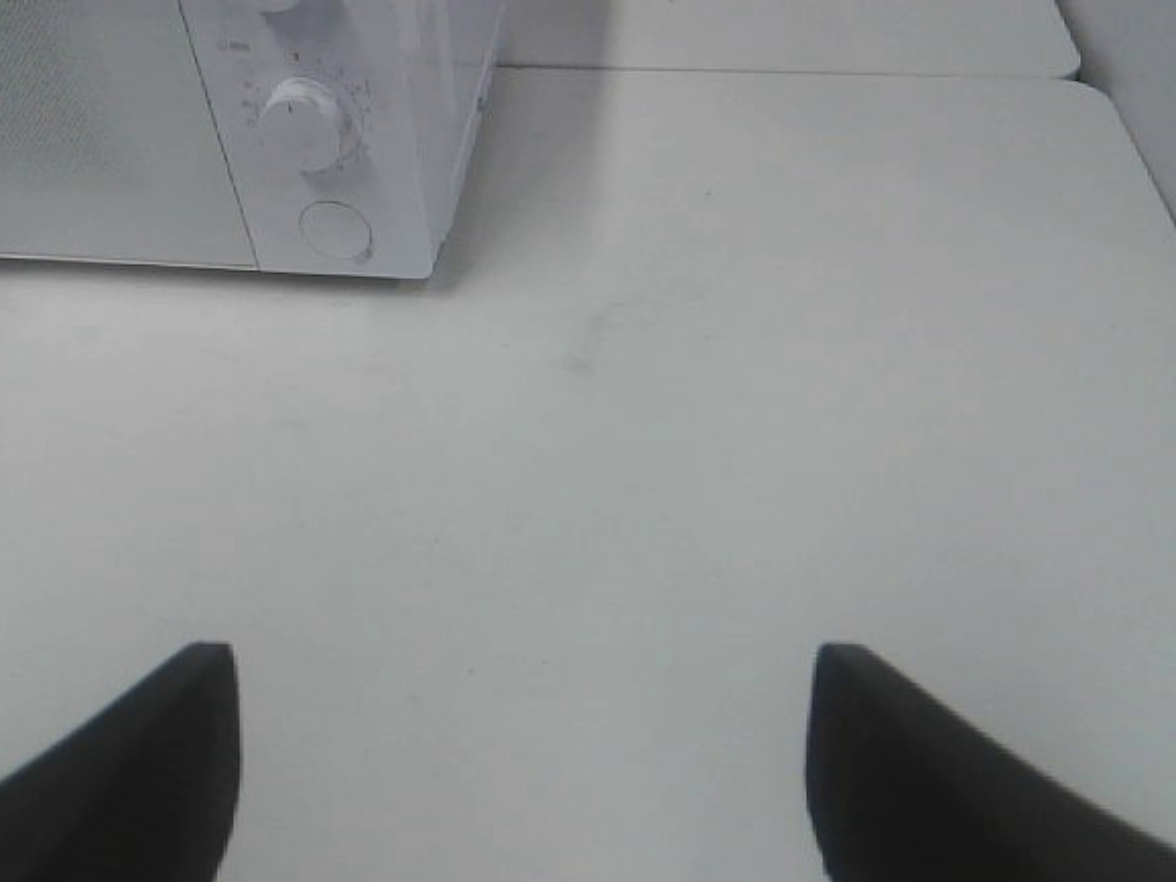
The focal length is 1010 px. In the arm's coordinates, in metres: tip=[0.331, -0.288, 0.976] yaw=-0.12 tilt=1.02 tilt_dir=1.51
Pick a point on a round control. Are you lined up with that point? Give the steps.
Round control: at (307, 127)
Where the gripper would land if it went straight down: below the picture
Gap right in the picture ≈ -0.104 m
Gap up in the picture ≈ 0.336 m
Picture right, in the arm's axes = (cos(yaw), sin(yaw)) = (cos(-0.12), sin(-0.12)) = (0.993, -0.120)
Picture up, in the arm's axes = (-sin(yaw), cos(yaw)) = (0.120, 0.993)
Move = gap right × picture right + gap up × picture up = -0.104 × (0.993, -0.120) + 0.336 × (0.120, 0.993) = (-0.063, 0.346) m
Goal = tip + move = (0.331, -0.288) + (-0.063, 0.346) = (0.268, 0.058) m
Distance to move = √((-0.063)² + 0.346²) = 0.352 m
Lined up (within 0.02 m)? 0.352 ≥ 0.02, so no
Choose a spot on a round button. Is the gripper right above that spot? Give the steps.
Round button: at (334, 228)
Where the gripper would land if it went straight down: below the picture
Gap right in the picture ≈ -0.110 m
Gap up in the picture ≈ 0.349 m
Picture right, in the arm's axes = (cos(yaw), sin(yaw)) = (cos(-0.12), sin(-0.12)) = (0.993, -0.120)
Picture up, in the arm's axes = (-sin(yaw), cos(yaw)) = (0.120, 0.993)
Move = gap right × picture right + gap up × picture up = -0.110 × (0.993, -0.120) + 0.349 × (0.120, 0.993) = (-0.067, 0.360) m
Goal = tip + move = (0.331, -0.288) + (-0.067, 0.360) = (0.264, 0.072) m
Distance to move = √((-0.067)² + 0.360²) = 0.366 m
Lined up (within 0.02 m)? 0.366 ≥ 0.02, so no
